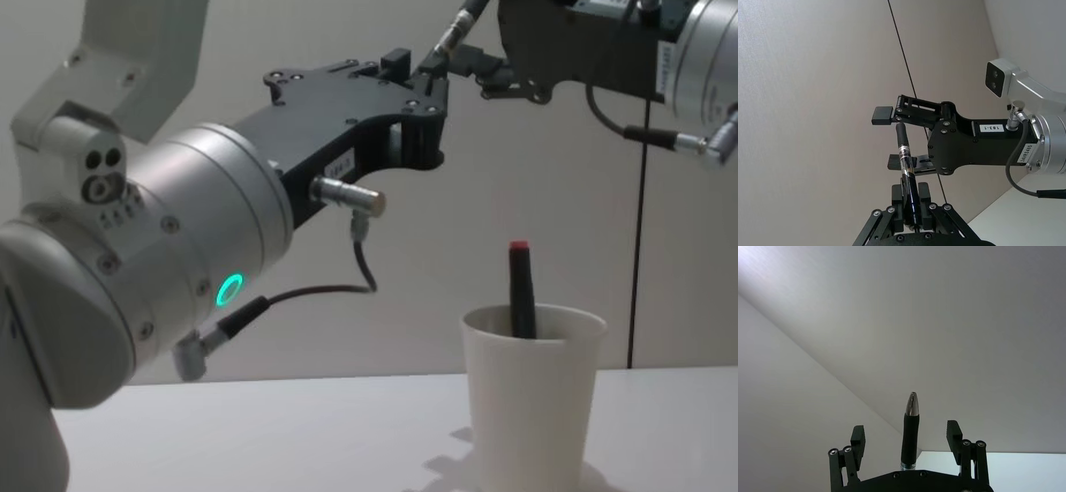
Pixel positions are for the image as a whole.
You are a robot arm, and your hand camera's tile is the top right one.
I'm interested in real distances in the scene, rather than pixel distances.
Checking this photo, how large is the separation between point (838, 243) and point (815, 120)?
22.8cm

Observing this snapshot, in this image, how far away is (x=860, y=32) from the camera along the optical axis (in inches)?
17.90

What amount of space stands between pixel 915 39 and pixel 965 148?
0.41 m

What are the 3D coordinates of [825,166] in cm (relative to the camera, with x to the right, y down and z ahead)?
(-14.1, 8.0, 38.2)

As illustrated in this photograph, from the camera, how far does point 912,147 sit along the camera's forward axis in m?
0.49

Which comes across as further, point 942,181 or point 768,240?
point 942,181

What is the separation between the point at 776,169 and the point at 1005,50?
72.8 cm

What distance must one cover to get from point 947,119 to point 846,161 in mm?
277

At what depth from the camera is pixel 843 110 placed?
415mm

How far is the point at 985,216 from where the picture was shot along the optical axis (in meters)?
0.57

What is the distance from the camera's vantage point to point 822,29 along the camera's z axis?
1.349ft

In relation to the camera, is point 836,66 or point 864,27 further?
point 864,27

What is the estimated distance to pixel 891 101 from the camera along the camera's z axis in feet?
1.56

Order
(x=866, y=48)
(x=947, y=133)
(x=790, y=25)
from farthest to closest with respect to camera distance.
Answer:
(x=866, y=48) → (x=790, y=25) → (x=947, y=133)

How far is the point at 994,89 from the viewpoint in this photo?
30.6 centimetres

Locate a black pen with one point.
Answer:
(902,150)

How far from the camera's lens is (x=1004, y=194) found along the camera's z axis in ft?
2.16

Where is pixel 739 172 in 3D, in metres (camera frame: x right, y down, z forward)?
(-0.247, 0.076, 0.314)
